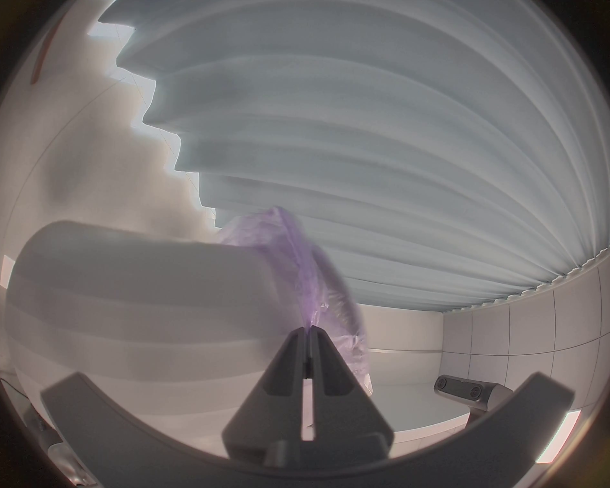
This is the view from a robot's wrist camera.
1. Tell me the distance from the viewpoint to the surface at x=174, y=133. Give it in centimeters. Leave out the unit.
41.3
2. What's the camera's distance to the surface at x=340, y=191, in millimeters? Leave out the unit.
451
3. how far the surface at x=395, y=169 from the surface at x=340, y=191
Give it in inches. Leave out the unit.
6.9
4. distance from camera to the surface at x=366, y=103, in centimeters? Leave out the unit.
24.4
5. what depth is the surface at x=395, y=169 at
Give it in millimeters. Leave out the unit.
413
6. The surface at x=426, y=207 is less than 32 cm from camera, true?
no
